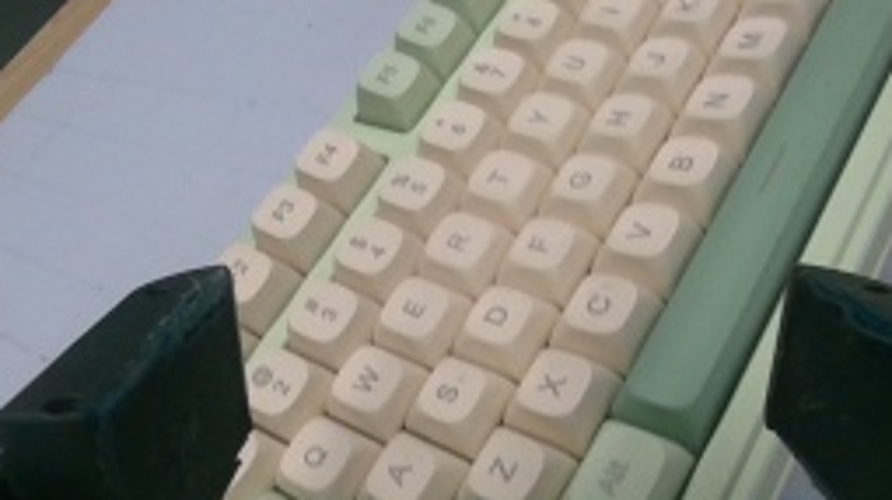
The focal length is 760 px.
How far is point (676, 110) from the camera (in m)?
0.174
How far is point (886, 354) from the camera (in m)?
0.083
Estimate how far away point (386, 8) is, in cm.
28.8
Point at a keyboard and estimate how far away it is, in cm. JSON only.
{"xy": [634, 127], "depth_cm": 16.9}
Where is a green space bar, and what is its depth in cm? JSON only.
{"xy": [697, 347], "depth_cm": 14.0}
